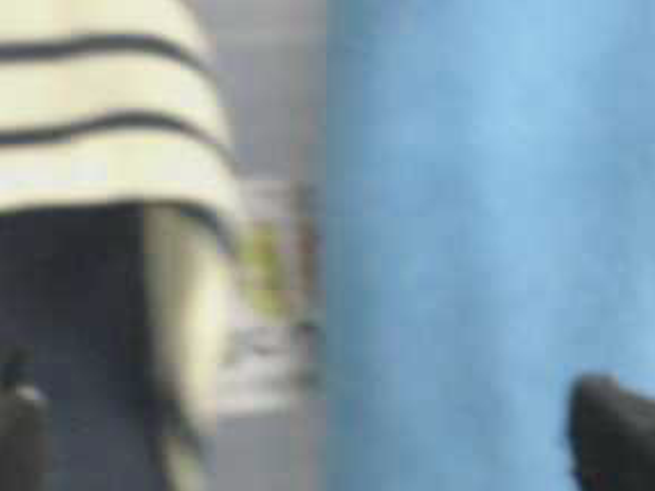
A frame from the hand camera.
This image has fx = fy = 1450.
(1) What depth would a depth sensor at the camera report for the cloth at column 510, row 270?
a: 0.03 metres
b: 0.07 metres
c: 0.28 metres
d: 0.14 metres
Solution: c
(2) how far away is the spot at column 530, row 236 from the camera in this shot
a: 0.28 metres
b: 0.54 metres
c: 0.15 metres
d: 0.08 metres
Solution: a
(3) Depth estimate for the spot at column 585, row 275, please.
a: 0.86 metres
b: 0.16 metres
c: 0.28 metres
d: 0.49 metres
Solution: c
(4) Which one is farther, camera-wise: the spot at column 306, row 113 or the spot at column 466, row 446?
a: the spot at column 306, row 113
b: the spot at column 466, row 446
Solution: a
